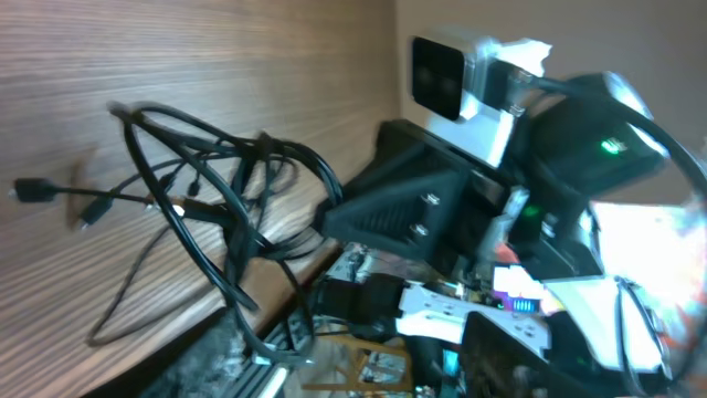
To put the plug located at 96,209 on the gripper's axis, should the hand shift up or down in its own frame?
Down.
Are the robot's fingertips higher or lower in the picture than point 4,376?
Higher.
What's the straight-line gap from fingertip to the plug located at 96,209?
0.289 m.
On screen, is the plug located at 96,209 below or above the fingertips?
Above.
